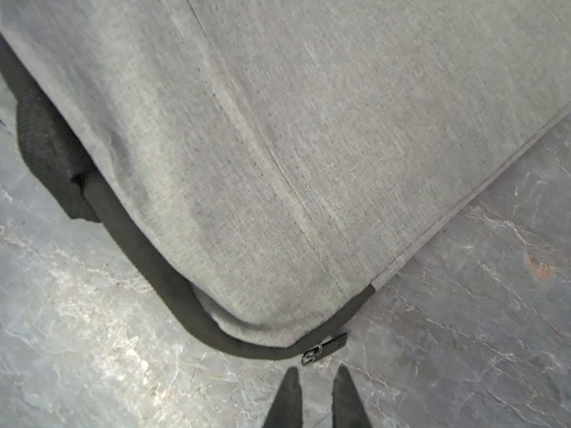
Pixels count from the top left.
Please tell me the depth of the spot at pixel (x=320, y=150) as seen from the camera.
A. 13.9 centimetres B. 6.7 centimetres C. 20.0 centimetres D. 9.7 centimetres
A
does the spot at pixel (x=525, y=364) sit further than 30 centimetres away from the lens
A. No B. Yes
A
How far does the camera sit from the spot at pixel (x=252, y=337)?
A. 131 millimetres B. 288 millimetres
A
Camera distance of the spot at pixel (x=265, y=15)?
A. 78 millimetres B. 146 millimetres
B
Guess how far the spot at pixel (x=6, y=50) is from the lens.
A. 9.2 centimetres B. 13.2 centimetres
B
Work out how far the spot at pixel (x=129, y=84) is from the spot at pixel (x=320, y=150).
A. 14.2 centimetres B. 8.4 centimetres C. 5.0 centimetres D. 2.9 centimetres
B
